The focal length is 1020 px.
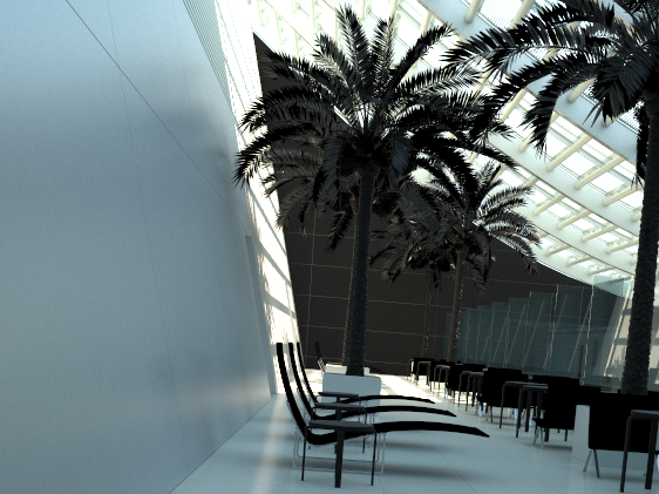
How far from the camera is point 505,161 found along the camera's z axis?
58.9 ft

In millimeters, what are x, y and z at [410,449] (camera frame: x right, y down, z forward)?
(950, 2346, 11841)

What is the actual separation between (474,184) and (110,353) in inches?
536

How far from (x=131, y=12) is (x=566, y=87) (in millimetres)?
6304

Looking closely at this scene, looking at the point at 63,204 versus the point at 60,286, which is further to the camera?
the point at 63,204

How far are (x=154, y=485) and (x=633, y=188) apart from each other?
73.4 ft

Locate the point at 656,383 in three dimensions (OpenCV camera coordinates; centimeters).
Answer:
(468, 189, 1440)

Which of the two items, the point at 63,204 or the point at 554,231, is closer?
the point at 63,204

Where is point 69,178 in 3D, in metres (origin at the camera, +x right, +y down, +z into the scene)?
(-1.48, -0.36, 6.20)

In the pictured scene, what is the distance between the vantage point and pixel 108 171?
7.43 metres

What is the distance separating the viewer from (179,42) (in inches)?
549

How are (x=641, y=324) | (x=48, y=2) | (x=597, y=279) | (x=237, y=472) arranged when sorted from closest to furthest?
(x=48, y=2) < (x=237, y=472) < (x=641, y=324) < (x=597, y=279)

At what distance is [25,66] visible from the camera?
5.71 m

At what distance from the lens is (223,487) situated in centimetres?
787

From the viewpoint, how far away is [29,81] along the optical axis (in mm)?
5740

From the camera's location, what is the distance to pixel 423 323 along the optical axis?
39388 mm

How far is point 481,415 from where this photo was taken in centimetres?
1936

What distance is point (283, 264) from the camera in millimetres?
36865

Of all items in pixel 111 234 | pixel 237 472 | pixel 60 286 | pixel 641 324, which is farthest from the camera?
pixel 641 324

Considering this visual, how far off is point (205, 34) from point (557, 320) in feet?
27.2

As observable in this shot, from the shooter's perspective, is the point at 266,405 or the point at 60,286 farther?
the point at 266,405

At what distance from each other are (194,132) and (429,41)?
5.58 meters

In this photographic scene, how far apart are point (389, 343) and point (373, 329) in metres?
0.89
